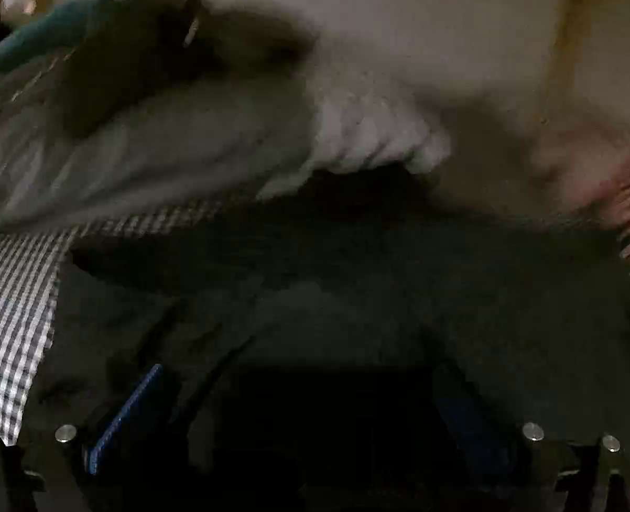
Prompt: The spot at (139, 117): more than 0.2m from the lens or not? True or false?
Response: True.

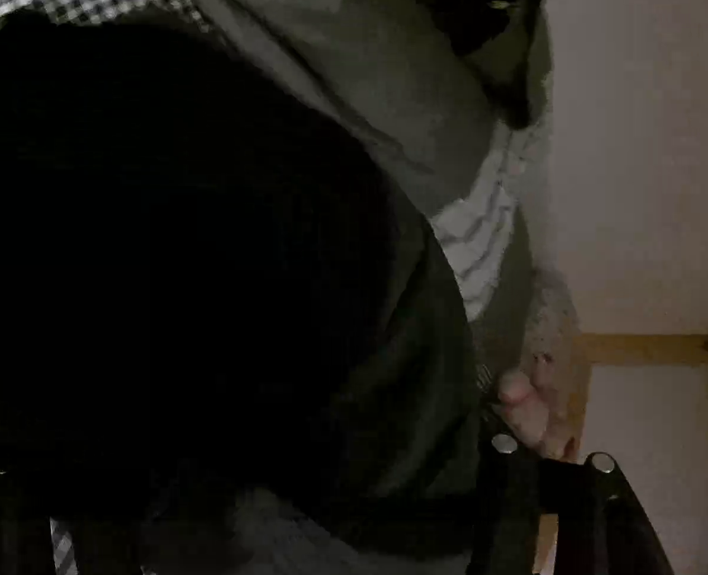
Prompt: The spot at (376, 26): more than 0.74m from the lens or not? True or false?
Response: False.

